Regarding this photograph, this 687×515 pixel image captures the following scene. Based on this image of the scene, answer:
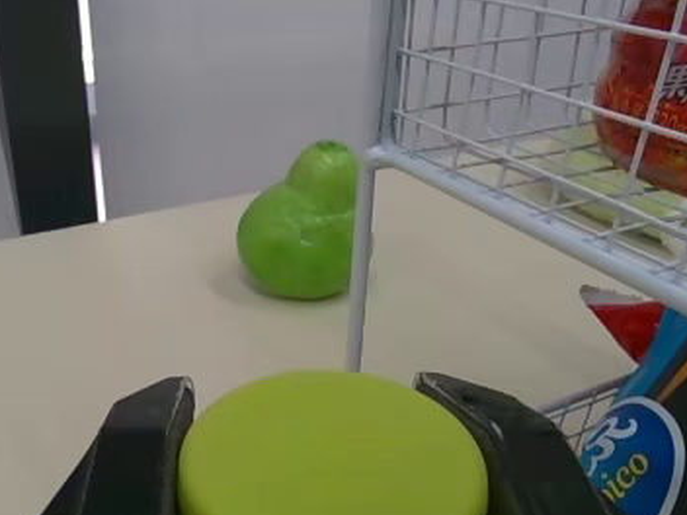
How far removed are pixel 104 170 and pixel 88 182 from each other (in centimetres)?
2.2

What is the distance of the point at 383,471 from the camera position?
0.238 ft

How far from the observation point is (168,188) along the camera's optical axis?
2.277ft

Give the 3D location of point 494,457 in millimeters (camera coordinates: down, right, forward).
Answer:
(20, 15, 77)

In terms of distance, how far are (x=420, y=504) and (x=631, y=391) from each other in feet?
0.508

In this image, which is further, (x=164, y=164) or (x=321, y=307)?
(x=164, y=164)

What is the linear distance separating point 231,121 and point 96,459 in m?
0.648

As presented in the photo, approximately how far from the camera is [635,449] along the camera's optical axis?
18.8 cm

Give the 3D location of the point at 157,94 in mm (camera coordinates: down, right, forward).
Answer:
(-139, -159, 656)

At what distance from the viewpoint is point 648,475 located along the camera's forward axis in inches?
7.11

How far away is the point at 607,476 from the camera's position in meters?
0.189

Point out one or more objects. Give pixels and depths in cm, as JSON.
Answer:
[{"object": "green fruit", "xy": [307, 229], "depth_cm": 41.4}]

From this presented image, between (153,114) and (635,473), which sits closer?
(635,473)

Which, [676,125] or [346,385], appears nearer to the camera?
[346,385]

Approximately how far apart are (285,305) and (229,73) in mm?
320

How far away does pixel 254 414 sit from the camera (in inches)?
3.11

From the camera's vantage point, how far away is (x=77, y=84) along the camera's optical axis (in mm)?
613

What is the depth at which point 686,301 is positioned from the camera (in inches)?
4.92
